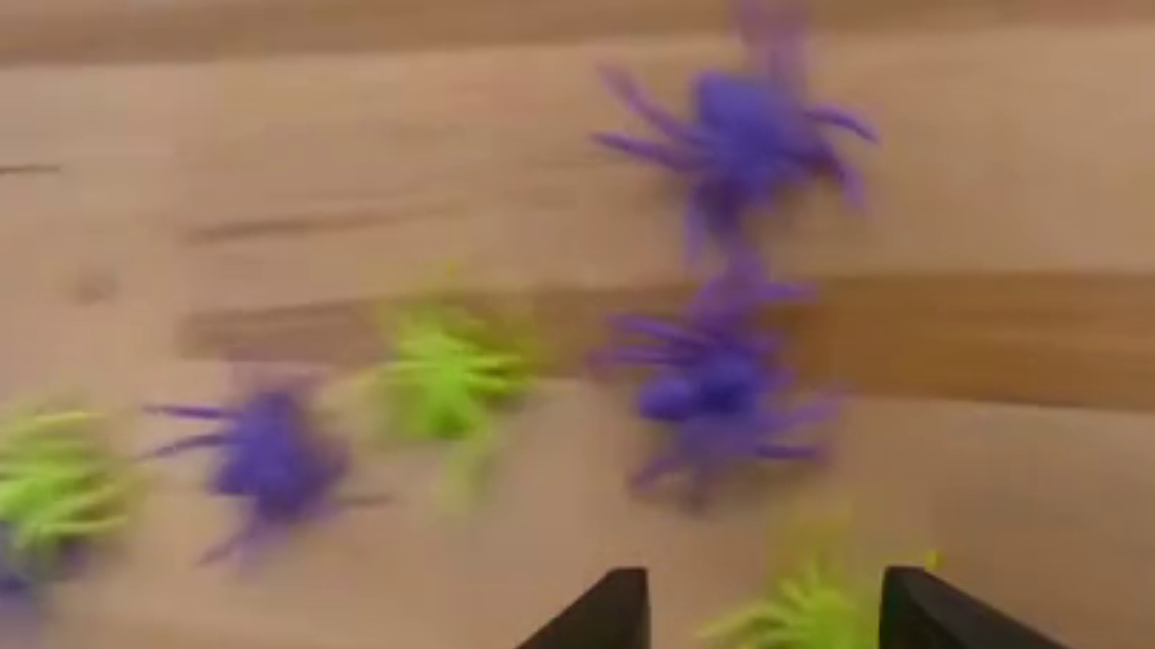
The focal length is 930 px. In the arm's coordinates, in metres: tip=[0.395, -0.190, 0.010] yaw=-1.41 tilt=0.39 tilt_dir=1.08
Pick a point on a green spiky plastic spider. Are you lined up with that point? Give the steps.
Green spiky plastic spider: pixel (809, 627)
Going straight down, the gripper lands at: (803, 574)
Gap right in the picture ≈ 0.001 m
Gap up in the picture ≈ -0.007 m
Picture right, in the arm's axes = (cos(yaw), sin(yaw)) = (cos(-1.41), sin(-1.41)) = (0.160, -0.987)
Picture up, in the arm's axes = (-sin(yaw), cos(yaw)) = (0.987, 0.160)
Move = gap right * picture right + gap up * picture up = 0.001 * (0.160, -0.987) + (-0.007) * (0.987, 0.160) = (-0.007, -0.002) m
New position = tip + move = (0.395, -0.190) + (-0.007, -0.002) = (0.388, -0.192) m
Distance to move = sqrt((-0.007)^2 + (-0.002)^2) = 0.007 m
Lined up (within 0.02 m)? 0.007 < 0.02, so yes
